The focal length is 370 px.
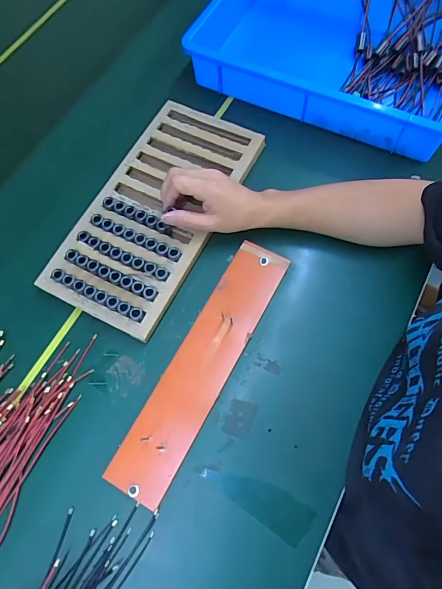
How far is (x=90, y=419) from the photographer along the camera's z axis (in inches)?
17.73

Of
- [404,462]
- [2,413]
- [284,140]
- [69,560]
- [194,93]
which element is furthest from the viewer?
[194,93]

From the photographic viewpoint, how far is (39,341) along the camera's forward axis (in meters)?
0.487

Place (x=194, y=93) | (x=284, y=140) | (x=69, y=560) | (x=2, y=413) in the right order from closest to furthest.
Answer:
(x=69, y=560)
(x=2, y=413)
(x=284, y=140)
(x=194, y=93)

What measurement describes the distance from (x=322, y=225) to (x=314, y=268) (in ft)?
0.193

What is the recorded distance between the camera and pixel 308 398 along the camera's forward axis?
454 millimetres

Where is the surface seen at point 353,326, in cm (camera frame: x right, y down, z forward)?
(17.2, 4.1, 48.3)

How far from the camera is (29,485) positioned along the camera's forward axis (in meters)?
0.424

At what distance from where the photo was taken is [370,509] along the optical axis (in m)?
0.329

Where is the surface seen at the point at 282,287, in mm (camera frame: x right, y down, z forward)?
(83, -9, 500)

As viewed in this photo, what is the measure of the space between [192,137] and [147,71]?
8.60 inches

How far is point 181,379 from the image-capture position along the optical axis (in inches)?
17.96

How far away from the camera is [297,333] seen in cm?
48.3

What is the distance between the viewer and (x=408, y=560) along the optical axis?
258 mm

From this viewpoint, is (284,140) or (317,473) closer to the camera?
(317,473)

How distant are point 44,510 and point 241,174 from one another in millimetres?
496

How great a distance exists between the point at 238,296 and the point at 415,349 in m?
0.220

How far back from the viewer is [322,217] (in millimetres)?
498

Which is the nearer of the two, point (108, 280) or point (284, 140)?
point (108, 280)

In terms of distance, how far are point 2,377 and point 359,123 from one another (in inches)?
23.76

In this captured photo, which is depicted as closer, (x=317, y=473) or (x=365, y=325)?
(x=317, y=473)

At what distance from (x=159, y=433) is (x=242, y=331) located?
158 mm

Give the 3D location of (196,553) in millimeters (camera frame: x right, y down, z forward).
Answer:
(-26, 281, 404)
